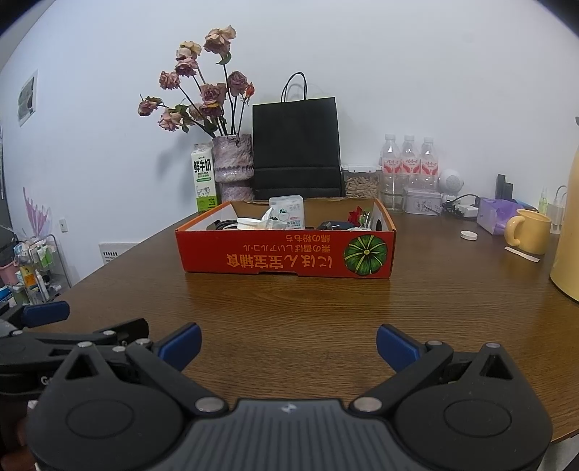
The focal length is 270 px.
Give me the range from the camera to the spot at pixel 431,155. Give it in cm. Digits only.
71.3
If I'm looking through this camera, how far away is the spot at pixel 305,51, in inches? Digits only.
27.0
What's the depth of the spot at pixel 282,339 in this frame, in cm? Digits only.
27.2
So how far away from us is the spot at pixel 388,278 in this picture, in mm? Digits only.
369
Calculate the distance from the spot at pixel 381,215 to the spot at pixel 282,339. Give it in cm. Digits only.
30.0
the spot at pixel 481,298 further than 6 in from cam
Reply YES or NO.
YES.
